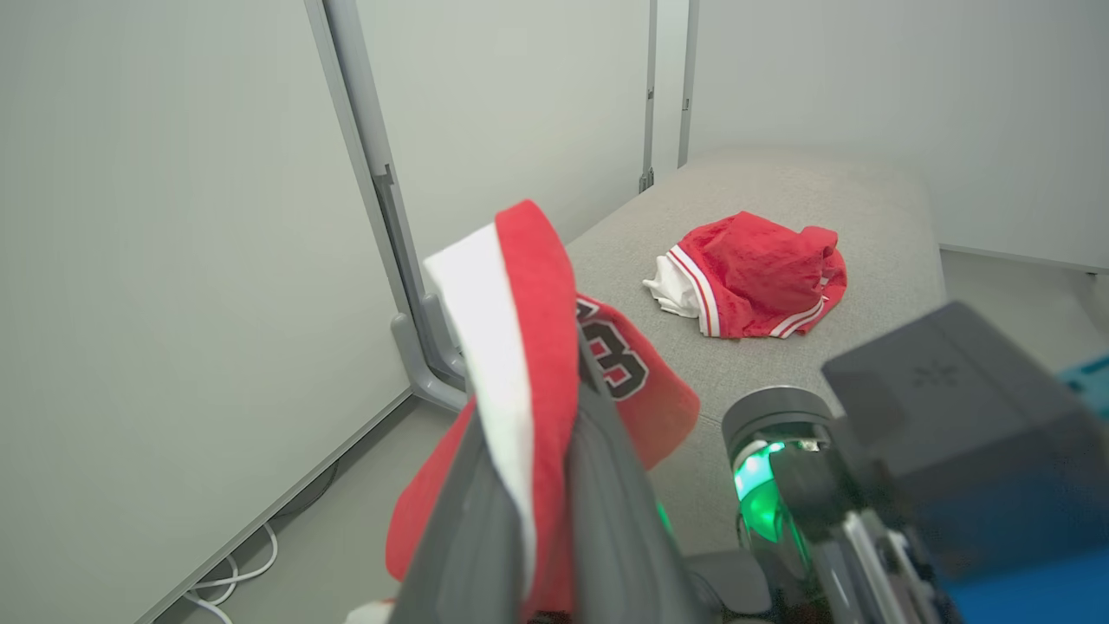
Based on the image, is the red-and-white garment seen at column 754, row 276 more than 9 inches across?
no
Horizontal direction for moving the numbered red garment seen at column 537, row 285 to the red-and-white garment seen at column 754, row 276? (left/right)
right
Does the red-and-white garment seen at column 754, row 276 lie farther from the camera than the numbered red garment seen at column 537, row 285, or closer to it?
farther
